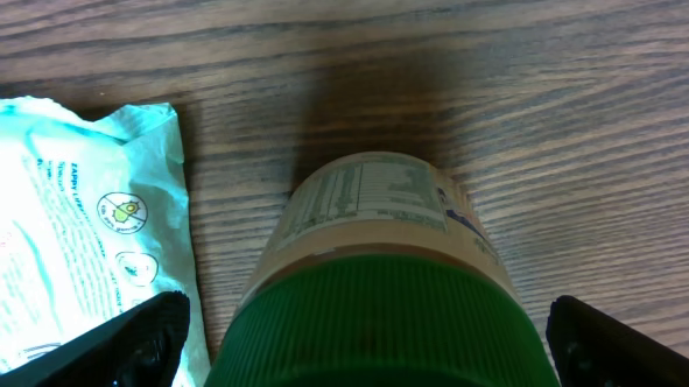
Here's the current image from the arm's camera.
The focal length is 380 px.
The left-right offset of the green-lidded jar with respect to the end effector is 0.2 cm to the right.
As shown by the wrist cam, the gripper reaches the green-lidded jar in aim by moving up.
